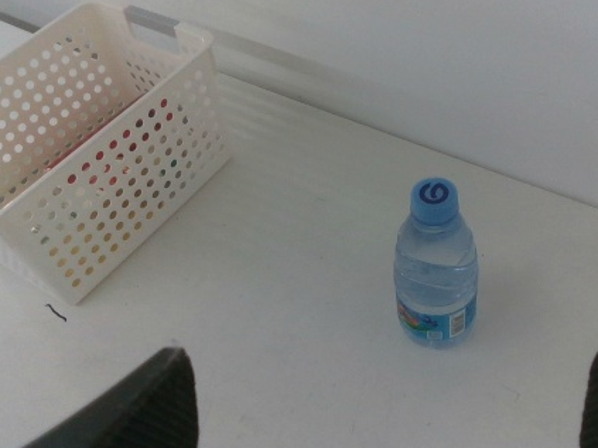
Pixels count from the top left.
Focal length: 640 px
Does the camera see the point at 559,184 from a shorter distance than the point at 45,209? No.
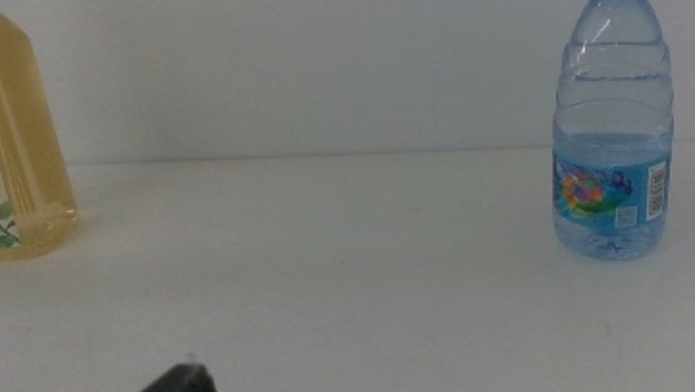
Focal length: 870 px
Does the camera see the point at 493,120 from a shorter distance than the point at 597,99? No.
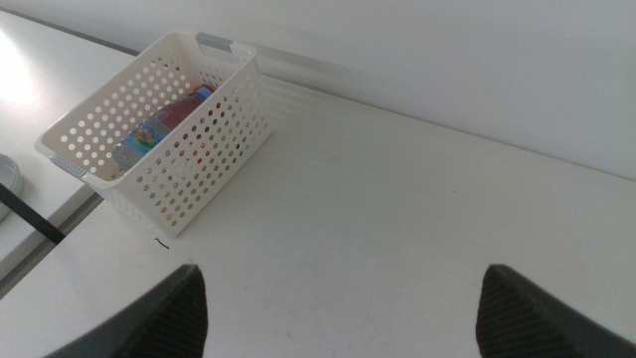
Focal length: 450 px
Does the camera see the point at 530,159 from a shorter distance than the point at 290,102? Yes.
